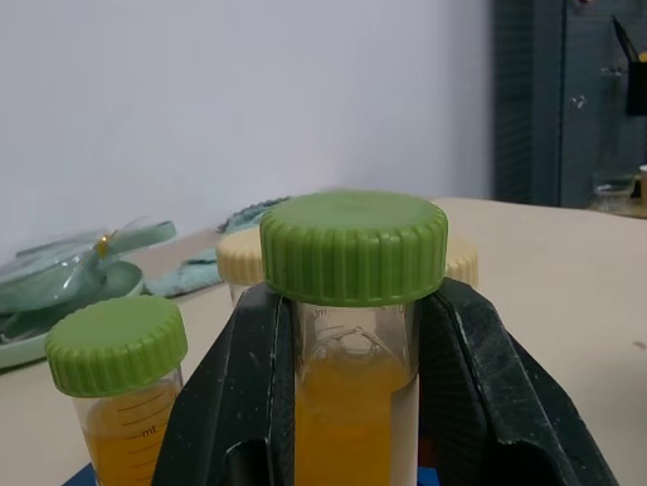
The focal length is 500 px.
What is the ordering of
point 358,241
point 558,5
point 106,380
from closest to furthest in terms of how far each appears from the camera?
point 358,241, point 106,380, point 558,5

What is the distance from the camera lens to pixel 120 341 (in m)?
0.12

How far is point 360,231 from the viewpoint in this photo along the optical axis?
7.4 centimetres

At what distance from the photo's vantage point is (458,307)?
0.08m

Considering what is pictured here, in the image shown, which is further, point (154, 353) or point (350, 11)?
point (350, 11)

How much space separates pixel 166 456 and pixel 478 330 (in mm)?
46

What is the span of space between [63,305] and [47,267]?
0.04 m

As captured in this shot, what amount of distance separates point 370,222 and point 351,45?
833mm

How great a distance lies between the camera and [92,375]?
4.56 inches

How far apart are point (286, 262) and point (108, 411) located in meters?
0.07

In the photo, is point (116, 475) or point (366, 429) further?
point (116, 475)

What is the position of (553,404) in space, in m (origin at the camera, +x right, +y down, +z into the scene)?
(0.029, 0.020, 0.062)

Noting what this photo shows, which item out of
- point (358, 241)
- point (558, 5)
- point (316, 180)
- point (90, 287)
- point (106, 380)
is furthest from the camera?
point (558, 5)

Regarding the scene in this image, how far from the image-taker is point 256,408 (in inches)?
2.38

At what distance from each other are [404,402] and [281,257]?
0.120ft

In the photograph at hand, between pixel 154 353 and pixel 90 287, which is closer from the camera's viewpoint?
pixel 154 353

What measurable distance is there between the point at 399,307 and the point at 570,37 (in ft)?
3.89

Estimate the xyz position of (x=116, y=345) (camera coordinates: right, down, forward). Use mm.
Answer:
(-50, 25, 117)

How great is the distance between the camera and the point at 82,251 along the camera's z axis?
1.338 ft

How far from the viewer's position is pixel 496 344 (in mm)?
71

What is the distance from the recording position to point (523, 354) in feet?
0.23

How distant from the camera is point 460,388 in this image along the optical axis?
0.221ft

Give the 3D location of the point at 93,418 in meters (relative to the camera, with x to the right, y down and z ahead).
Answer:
(-0.058, 0.045, 0.123)
